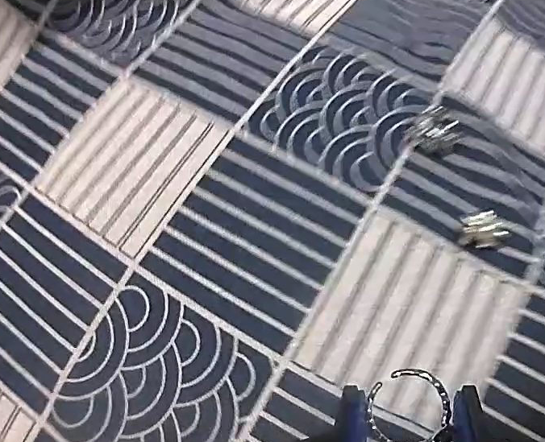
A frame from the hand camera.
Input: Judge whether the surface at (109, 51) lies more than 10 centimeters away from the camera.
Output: Yes
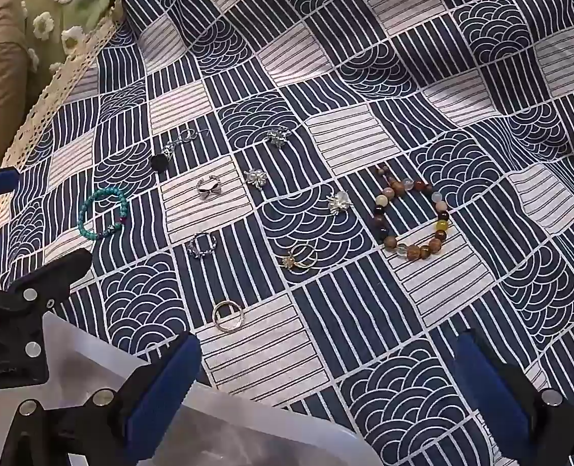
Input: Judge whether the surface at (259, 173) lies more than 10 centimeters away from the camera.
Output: Yes
